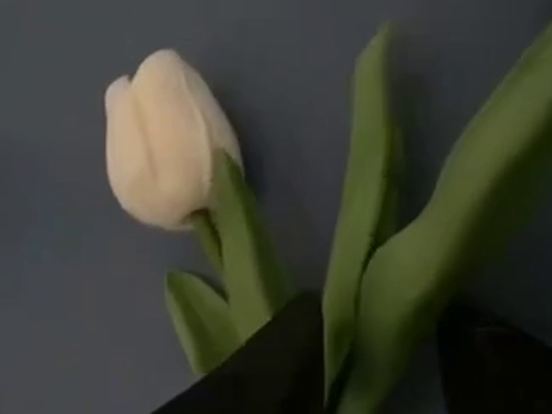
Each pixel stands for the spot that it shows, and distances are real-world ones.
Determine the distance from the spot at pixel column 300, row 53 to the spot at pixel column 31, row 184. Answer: 14.9 cm.
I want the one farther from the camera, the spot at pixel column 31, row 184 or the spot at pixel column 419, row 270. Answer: The spot at pixel column 31, row 184.
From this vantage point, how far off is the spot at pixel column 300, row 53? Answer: 13.3 cm.
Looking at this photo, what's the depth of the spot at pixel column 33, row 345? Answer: 24.1 cm.
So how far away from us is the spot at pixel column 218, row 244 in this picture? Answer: 14.2 cm.
